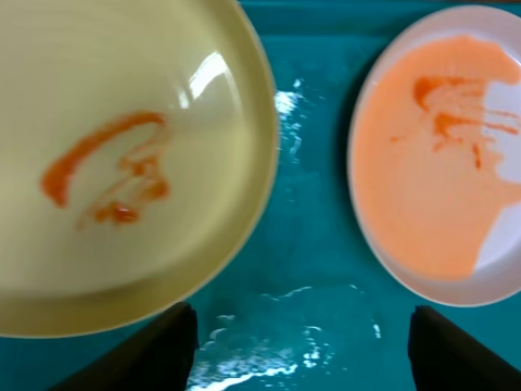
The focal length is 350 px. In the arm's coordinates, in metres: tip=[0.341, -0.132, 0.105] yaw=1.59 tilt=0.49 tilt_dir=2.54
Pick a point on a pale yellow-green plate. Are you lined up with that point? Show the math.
Pale yellow-green plate: at (98, 82)
Where the gripper would land: (243, 243)
Offset right in the picture ≈ -0.068 m
Offset up in the picture ≈ 0.081 m
Picture right, in the arm's axes = (cos(yaw), sin(yaw)) = (cos(1.59), sin(1.59)) = (-0.019, 1.000)
Picture up, in the arm's axes = (-sin(yaw), cos(yaw)) = (-1.000, -0.019)
Move = offset right × picture right + offset up × picture up = -0.068 × (-0.019, 1.000) + 0.081 × (-1.000, -0.019) = (-0.080, -0.070) m
Target = tip + move = (0.341, -0.132) + (-0.080, -0.070) = (0.261, -0.202) m
Distance to move = √((-0.080)² + (-0.070)²) = 0.106 m
Lined up (within 0.02 m)? 0.106 ≥ 0.02, so no
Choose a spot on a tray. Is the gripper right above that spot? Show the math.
Tray: at (305, 308)
Where the gripper would land: (243, 243)
Offset right in the picture ≈ 0.038 m
Offset up in the picture ≈ -0.043 m
Picture right, in the arm's axes = (cos(yaw), sin(yaw)) = (cos(1.59), sin(1.59)) = (-0.019, 1.000)
Picture up, in the arm's axes = (-sin(yaw), cos(yaw)) = (-1.000, -0.019)
Move = offset right × picture right + offset up × picture up = 0.038 × (-0.019, 1.000) + (-0.043) × (-1.000, -0.019) = (0.042, 0.039) m
Target = tip + move = (0.341, -0.132) + (0.042, 0.039) = (0.383, -0.093) m
Distance to move = √(0.042² + 0.039²) = 0.057 m
Lined up (within 0.02 m)? 0.057 ≥ 0.02, so no
